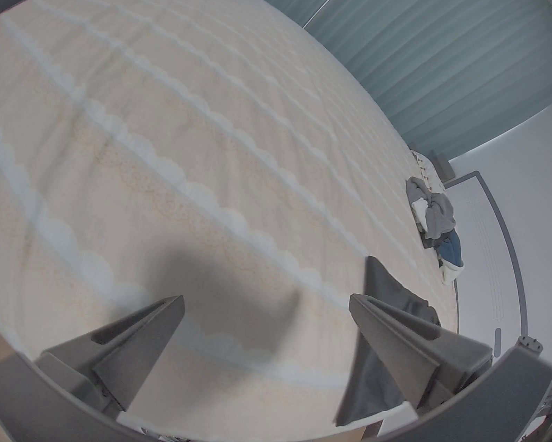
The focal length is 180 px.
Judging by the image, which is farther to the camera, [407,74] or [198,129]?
[407,74]

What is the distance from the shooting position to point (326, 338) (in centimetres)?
14.4

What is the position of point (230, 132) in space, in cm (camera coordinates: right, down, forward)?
(-4.2, -8.1, 15.2)

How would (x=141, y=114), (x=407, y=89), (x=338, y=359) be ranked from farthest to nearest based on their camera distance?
(x=407, y=89), (x=338, y=359), (x=141, y=114)

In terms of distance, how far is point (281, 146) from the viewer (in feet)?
0.619

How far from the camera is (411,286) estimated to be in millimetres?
312

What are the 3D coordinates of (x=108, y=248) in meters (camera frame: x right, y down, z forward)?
(-0.089, 0.016, 0.073)

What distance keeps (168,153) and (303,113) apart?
0.214m

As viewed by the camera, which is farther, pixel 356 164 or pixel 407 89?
pixel 407 89

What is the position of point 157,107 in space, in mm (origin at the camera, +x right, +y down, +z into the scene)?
(-97, -93, 114)

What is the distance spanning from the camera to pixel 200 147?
0.129 m

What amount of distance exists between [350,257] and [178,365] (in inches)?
7.59

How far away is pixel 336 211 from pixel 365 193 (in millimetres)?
110

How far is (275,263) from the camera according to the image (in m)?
0.139

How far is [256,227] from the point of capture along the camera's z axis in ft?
0.456

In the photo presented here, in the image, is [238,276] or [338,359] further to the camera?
[338,359]

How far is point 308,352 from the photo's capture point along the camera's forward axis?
12.8 centimetres

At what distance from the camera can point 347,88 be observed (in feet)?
1.765

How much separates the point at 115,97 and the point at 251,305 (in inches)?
7.59

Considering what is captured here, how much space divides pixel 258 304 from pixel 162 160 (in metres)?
0.121

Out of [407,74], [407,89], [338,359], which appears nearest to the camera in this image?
[338,359]

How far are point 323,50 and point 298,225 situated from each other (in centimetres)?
106.8

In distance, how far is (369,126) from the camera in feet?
1.602
